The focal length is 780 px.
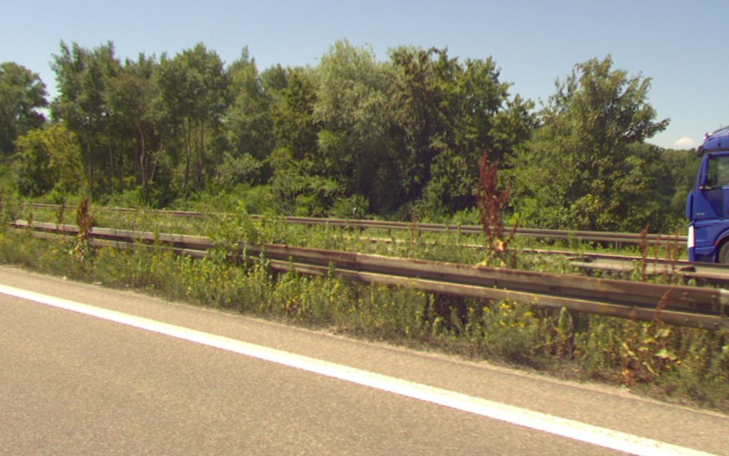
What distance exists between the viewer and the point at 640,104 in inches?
1227

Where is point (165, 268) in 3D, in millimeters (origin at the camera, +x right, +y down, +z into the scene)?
(-2835, 543, 11409)

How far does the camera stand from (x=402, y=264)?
25.9ft

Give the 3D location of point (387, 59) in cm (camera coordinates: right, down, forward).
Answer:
(138, -977, 4578)

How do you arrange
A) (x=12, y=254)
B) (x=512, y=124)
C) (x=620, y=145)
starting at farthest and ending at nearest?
(x=512, y=124), (x=620, y=145), (x=12, y=254)

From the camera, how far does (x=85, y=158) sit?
6977 centimetres

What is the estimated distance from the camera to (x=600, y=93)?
3164 cm

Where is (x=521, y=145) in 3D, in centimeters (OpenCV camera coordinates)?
(800, -403, 3863)

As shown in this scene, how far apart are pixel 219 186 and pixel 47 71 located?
23480 millimetres

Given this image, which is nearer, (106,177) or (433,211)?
(433,211)

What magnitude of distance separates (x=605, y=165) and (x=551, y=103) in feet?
28.2

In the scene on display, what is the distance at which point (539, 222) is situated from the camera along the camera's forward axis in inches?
1306

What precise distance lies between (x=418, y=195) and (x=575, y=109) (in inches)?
362

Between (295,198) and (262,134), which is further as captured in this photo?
(262,134)

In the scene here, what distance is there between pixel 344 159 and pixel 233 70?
2372 centimetres

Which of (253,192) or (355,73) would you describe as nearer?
(355,73)

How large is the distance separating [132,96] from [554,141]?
34018mm

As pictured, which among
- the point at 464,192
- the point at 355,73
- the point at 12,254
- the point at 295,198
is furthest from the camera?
the point at 295,198

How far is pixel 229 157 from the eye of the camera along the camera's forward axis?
5629cm

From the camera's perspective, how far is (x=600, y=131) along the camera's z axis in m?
31.9

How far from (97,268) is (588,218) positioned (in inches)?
878

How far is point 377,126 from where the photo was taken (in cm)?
4143

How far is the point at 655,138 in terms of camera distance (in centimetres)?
3119
